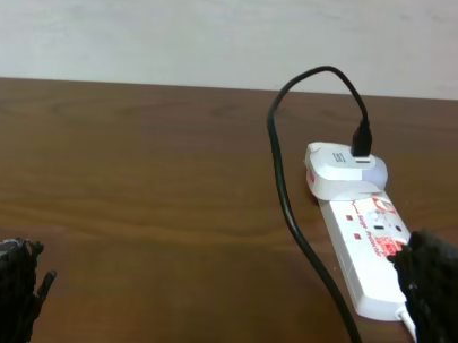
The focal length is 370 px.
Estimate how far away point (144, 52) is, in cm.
59.9
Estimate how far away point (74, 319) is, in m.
0.258
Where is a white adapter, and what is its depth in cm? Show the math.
Pixel: (345, 178)
Edges: (308, 171), (386, 171)
Apparent size = 386 - 308 = 78 px
True size: about 7.0 cm
Depth = focal length * true size / apparent size = 370 * 7.0 / 78 = 33.2 cm
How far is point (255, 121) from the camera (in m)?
0.522
